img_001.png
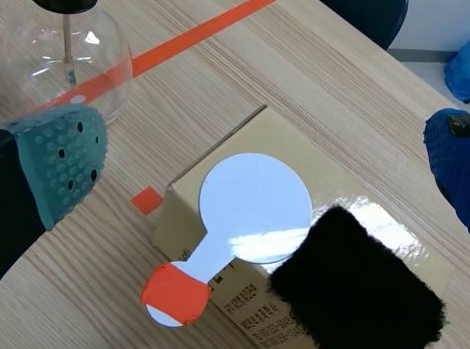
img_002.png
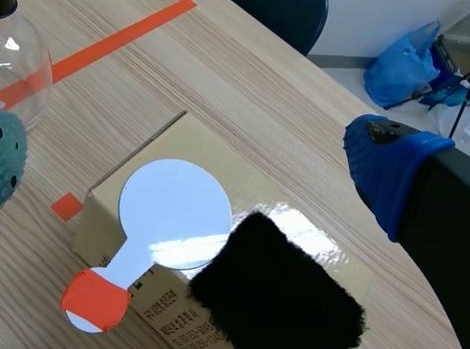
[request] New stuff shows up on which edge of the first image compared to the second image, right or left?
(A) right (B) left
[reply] B
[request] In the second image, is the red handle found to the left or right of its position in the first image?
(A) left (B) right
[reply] A
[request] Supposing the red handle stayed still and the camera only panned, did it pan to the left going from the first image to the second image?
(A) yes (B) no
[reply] B
